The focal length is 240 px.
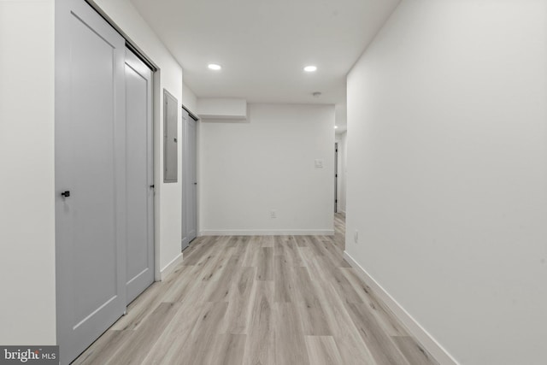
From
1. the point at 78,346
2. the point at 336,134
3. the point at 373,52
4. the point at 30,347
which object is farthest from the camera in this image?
the point at 336,134

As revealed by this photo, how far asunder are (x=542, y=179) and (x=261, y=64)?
2761mm

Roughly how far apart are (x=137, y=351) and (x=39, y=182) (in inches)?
43.7

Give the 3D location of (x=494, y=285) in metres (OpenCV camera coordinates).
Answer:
(0.97, 0.45, 1.03)

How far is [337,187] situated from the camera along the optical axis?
23.8ft

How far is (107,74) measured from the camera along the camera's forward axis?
163cm

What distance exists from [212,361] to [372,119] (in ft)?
7.70

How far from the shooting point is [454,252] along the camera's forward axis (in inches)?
49.7

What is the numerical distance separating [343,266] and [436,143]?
1968mm

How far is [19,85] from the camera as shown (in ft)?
3.48

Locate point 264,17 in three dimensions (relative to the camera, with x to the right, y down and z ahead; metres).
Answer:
(-0.08, -1.44, 2.05)

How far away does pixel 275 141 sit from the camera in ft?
14.9

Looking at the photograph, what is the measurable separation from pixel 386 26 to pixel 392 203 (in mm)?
1548

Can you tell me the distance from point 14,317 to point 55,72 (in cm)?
118

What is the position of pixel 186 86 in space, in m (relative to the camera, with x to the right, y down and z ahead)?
(-1.34, -1.48, 3.62)

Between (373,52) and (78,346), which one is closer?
(78,346)

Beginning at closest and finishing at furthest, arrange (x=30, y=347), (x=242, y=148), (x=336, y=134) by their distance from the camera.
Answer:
(x=30, y=347), (x=242, y=148), (x=336, y=134)

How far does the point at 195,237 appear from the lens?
13.9 feet

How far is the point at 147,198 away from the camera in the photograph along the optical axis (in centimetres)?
224

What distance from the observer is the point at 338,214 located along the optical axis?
6.99m

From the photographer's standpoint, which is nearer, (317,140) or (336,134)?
(317,140)

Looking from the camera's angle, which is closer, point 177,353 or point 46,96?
point 46,96

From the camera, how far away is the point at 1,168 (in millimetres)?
999
